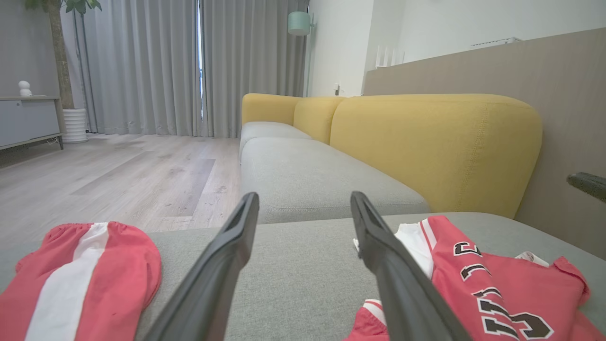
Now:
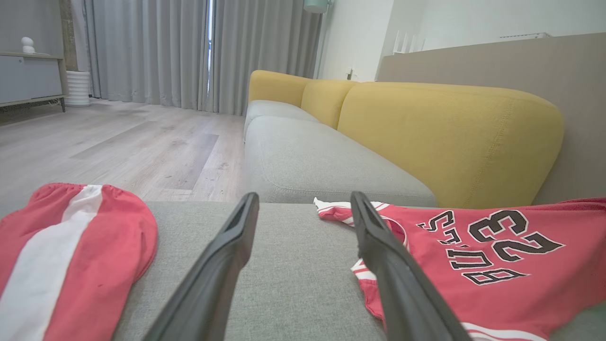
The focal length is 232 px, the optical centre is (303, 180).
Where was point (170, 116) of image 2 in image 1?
[166, 144]
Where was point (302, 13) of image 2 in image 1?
[287, 37]
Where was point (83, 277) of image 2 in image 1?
[97, 308]
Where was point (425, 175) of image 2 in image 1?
[416, 182]
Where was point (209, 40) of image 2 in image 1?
[200, 69]
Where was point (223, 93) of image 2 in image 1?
[216, 117]
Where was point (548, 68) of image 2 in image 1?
[520, 70]
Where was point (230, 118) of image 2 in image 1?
[225, 141]
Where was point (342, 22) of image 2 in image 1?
[325, 41]
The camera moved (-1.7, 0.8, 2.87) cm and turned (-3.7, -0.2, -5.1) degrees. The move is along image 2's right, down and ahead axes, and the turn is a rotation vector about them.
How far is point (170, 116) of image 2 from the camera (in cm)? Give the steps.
Same point in image 1: (166, 144)
Lens distortion: small
Without the rotation = (166, 144) rotated by (3.7, 0.2, 5.1) degrees = (170, 116)
Shift in x = 170 - 170 = 0 px, too small to triangulate
Depth by eye: about 263.1 cm
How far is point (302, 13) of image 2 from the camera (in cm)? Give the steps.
Same point in image 1: (287, 37)
Lens distortion: small
Without the rotation = (287, 37) rotated by (3.7, 0.2, 5.1) degrees = (301, 15)
Shift in y = 15 - 13 = 2 px, too small to triangulate
Depth by eye: about 311.6 cm
